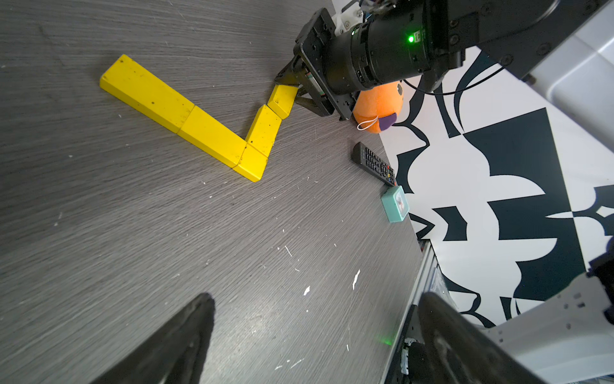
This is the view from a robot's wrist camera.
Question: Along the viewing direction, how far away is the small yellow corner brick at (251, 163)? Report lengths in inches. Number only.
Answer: 9.6

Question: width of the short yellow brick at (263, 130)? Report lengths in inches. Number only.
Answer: 1.3

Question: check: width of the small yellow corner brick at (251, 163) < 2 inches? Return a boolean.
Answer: True

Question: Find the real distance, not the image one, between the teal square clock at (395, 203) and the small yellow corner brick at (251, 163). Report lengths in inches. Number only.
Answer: 13.2

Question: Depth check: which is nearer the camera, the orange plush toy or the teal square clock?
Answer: orange plush toy

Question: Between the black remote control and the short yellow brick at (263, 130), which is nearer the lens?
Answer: short yellow brick

